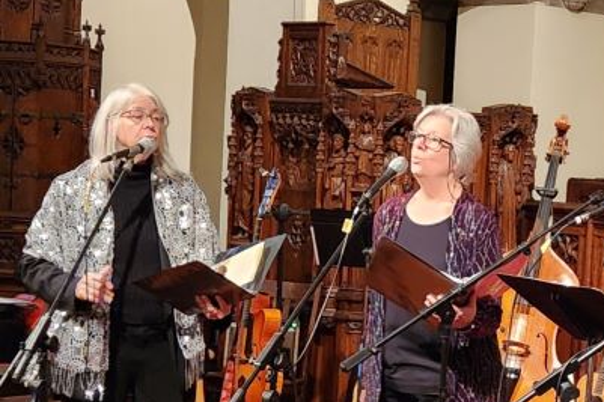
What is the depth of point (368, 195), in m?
3.91
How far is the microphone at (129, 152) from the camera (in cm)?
431.6
